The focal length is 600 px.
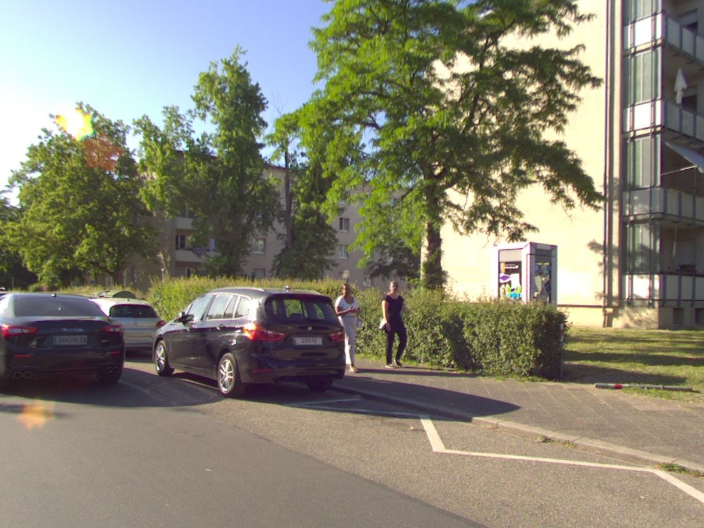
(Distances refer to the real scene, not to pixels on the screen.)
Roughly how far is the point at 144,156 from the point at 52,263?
65.1 feet

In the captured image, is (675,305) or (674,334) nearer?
(674,334)

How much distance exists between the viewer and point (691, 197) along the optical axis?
20.0 m

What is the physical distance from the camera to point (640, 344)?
14.7 m

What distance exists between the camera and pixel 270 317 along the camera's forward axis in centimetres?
829

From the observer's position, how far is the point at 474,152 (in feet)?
46.4

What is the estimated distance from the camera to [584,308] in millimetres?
20447

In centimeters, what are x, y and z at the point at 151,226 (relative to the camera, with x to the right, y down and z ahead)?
(-1834, -328, 5411)

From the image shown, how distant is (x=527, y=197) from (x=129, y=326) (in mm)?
17482

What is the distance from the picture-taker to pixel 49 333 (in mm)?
7410

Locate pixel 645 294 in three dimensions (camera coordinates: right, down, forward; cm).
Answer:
(919, 94, 1892)

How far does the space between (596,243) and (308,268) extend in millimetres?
23199

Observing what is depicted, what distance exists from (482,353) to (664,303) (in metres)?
10.5

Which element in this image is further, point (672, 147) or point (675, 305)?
point (672, 147)

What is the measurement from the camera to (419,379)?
10451 mm

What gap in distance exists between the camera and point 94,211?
5017cm

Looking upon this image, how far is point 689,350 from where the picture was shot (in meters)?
13.6

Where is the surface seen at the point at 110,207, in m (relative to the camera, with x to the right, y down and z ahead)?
(-19.45, -4.39, 47.71)

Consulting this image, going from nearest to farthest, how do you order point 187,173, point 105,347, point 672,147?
point 105,347 < point 672,147 < point 187,173

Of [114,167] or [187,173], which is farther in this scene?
[114,167]

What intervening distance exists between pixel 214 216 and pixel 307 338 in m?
36.3

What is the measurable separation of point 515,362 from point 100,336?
6.75 m

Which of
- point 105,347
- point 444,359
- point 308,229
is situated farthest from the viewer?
point 308,229
